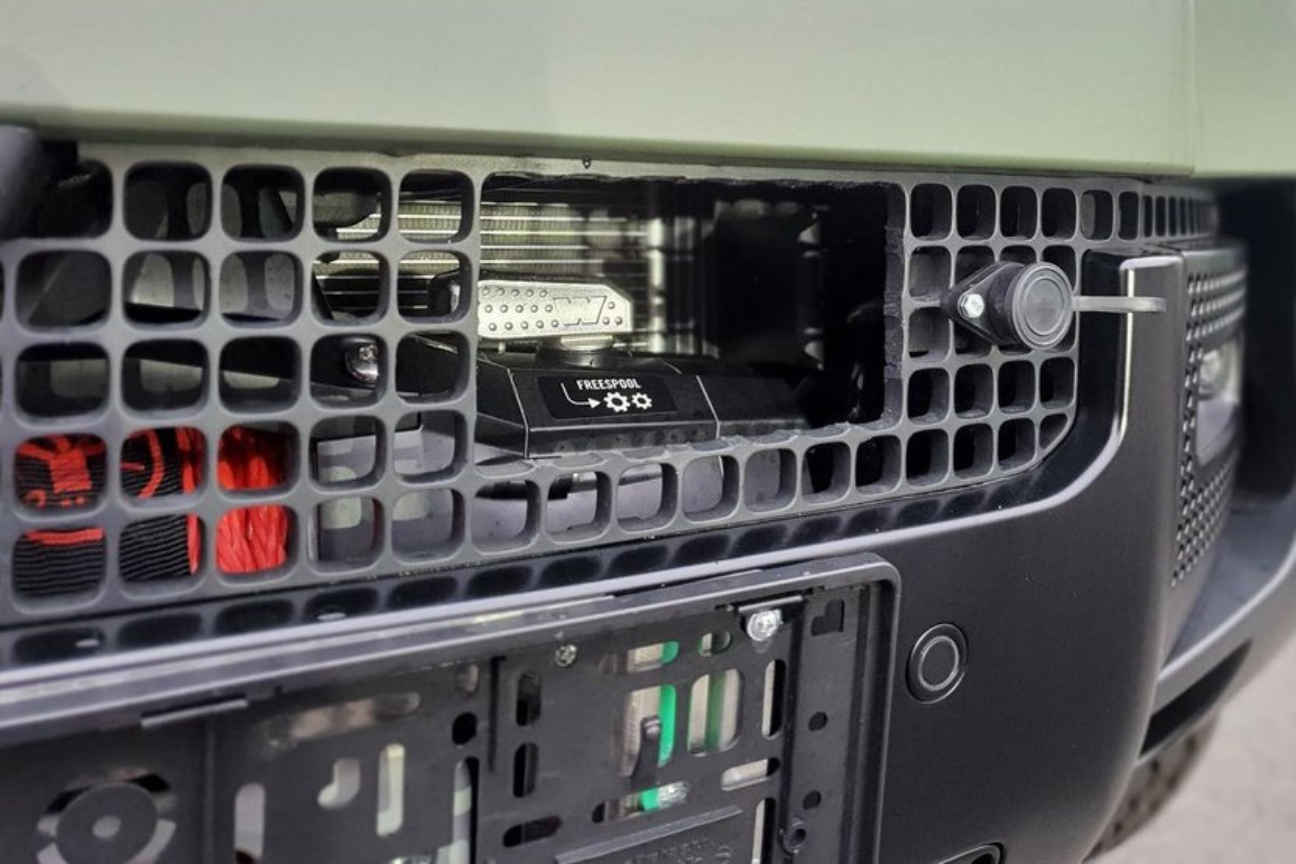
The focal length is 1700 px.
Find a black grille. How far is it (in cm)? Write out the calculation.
Position in the image: (1206, 466)
Edges: (1186, 576), (1218, 249)
Size in pixels = √((1218 − 1186)² + (576 − 249)²) = 329 px
True size ≈ 17.3 cm
Distance = focal length × true size / size in pixels = 1700 × 17.3 / 329 = 89.4 cm
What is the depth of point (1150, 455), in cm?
76.2
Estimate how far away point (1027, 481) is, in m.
0.740
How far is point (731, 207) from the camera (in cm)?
79.4
